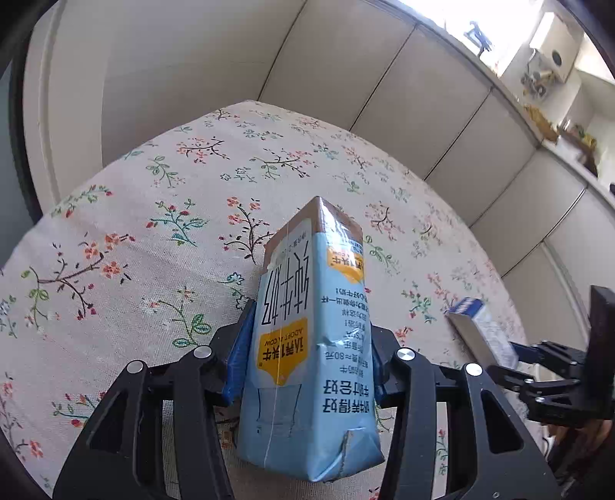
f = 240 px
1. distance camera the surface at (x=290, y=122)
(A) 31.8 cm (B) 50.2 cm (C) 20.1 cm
A
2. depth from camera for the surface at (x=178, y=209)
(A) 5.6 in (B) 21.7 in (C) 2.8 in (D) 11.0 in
A
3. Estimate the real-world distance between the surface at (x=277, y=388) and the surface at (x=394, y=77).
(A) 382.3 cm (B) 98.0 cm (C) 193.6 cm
B
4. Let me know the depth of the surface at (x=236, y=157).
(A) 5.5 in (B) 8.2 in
B
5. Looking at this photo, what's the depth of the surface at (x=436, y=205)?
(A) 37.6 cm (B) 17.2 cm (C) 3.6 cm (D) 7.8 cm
A
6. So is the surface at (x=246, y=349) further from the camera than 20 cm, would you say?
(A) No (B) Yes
A
